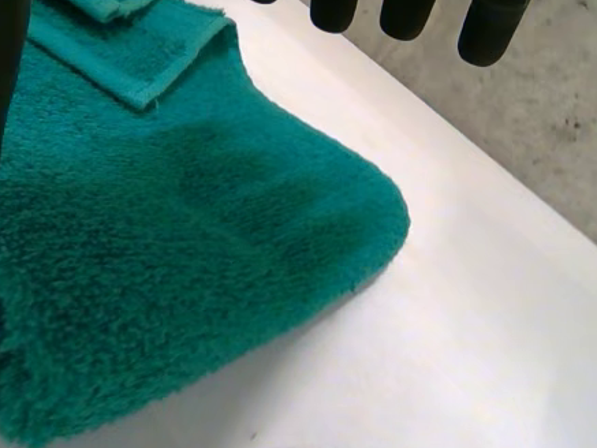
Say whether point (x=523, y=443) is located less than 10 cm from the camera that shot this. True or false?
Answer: false
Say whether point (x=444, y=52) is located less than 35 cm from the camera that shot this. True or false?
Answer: false
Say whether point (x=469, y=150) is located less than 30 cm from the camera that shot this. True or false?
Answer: false
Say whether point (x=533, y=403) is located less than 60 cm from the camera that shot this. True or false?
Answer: true
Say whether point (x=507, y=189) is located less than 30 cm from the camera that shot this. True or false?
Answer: false
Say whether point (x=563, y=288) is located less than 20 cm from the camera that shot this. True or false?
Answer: false
